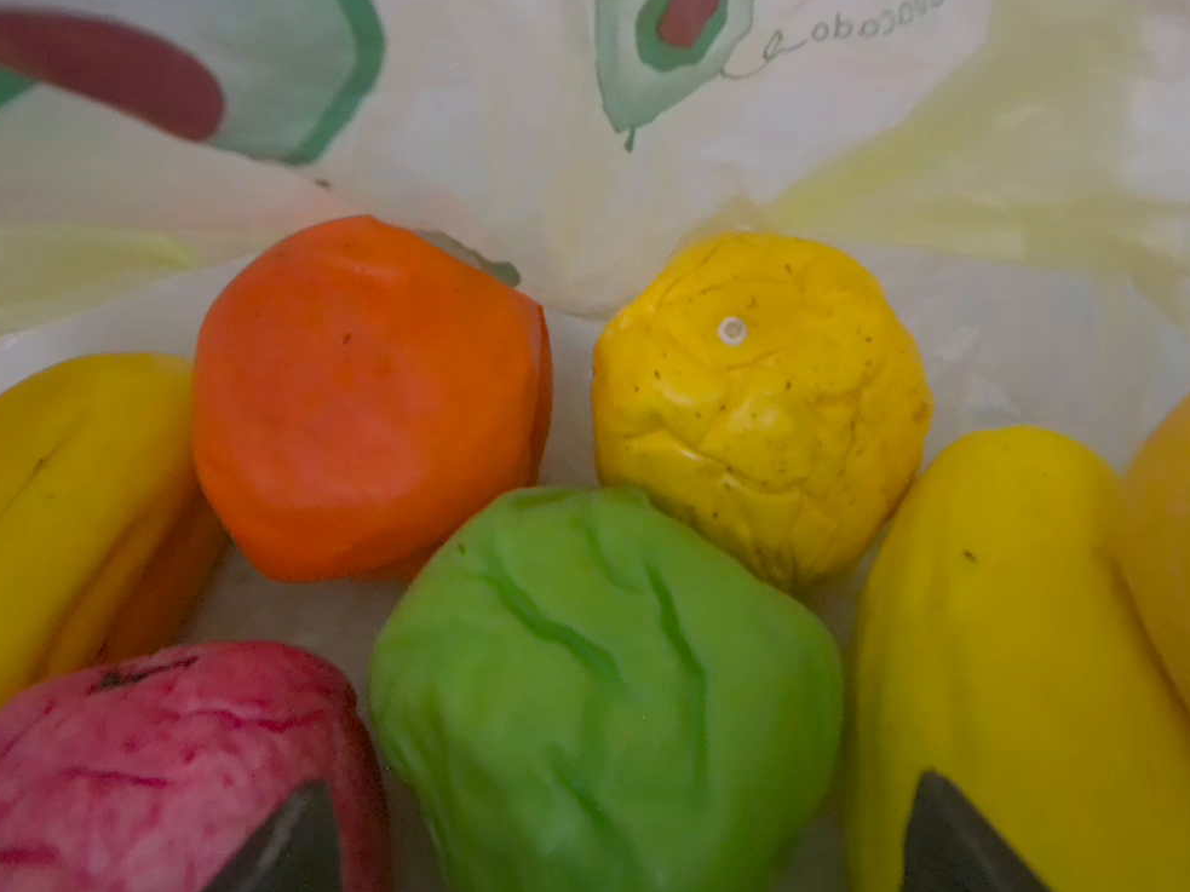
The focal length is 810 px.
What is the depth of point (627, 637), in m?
0.120
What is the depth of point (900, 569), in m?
0.144
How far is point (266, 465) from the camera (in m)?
0.148
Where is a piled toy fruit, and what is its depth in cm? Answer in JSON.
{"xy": [763, 393], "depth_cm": 15.1}
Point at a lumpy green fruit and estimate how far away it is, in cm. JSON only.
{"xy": [601, 734], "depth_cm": 11.2}
